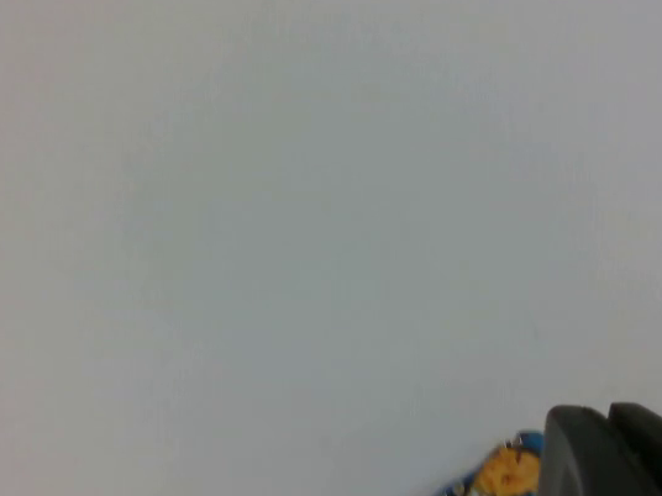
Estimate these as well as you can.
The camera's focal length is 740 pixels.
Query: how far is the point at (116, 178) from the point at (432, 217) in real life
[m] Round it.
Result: Approx. 0.22 m
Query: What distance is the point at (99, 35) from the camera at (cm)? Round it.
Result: Approx. 46 cm
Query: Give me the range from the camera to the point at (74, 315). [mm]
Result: Approx. 485 mm
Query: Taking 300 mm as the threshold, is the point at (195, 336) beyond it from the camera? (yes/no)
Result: Yes
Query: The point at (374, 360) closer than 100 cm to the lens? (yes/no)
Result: Yes
